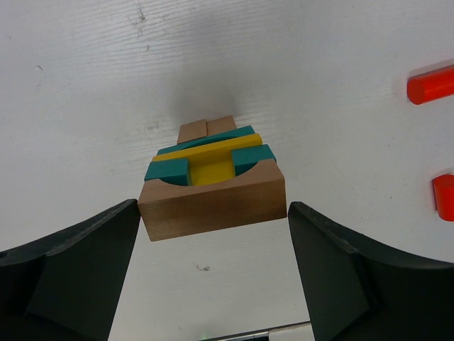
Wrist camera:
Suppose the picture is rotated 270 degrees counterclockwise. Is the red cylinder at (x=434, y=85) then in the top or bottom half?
bottom
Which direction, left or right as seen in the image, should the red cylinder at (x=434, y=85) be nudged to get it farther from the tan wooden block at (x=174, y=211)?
right
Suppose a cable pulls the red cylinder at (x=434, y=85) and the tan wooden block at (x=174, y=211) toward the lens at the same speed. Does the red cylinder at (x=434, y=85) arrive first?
no
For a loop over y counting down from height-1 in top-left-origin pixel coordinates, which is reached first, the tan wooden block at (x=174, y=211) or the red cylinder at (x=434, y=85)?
the tan wooden block
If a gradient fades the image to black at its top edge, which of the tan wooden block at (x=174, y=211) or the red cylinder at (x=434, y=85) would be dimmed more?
the red cylinder
